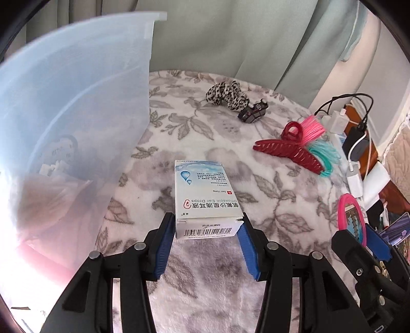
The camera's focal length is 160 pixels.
The straight-line distance between the floral blanket @ (225,282) and the translucent plastic container @ (76,123) is 18 cm.
The straight-line distance between the spot at pixel (215,128) and the spot at pixel (294,155) is 13 cm.
The straight-line distance between the spot at pixel (291,89) and the spot at pixel (313,231) is 35 cm.
The straight-line distance between the spot at pixel (286,228) and the spot at pixel (329,183) is 14 cm.
Relative to the camera, the translucent plastic container @ (76,123) sits at a depth of 7 cm.
Seen from the camera, the floral blanket @ (225,282) lies at a depth of 12 cm.
The distance between the lens and the spot at pixel (313,231) is 16 cm.
